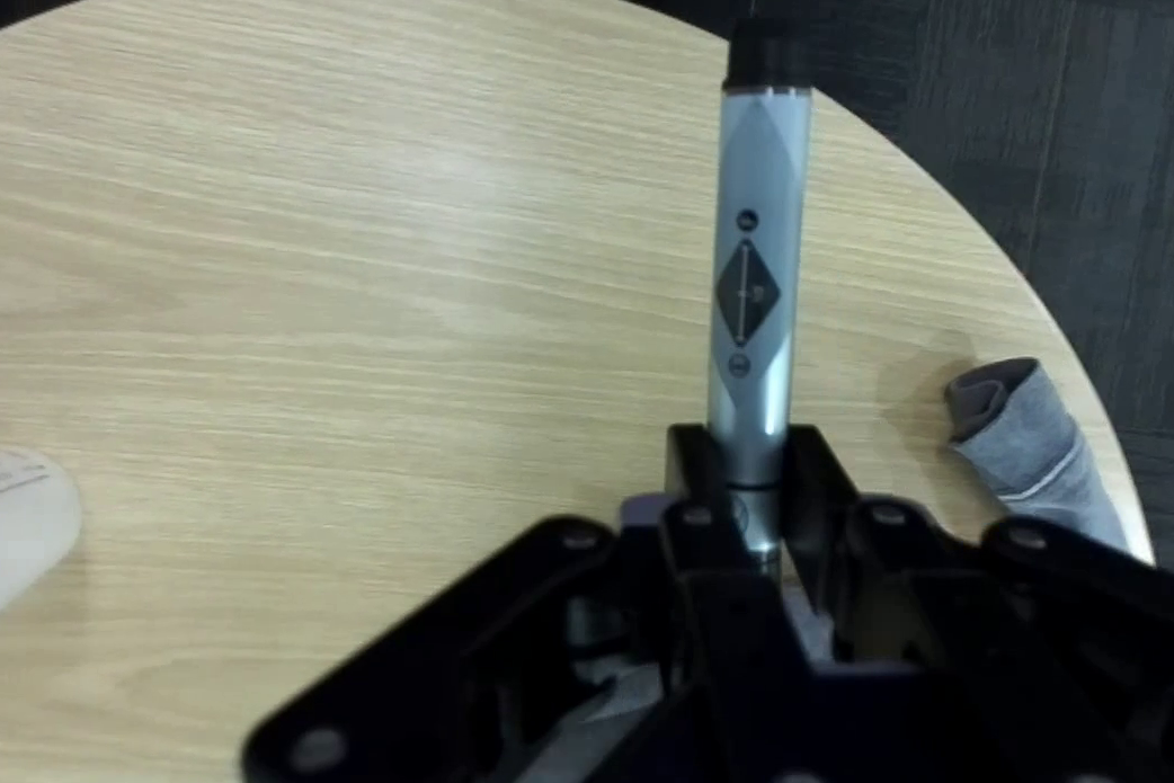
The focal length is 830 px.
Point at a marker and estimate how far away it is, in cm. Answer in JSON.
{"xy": [767, 79], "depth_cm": 14.7}
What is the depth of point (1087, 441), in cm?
49.4
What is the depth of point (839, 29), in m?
1.209
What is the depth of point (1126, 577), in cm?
11.1
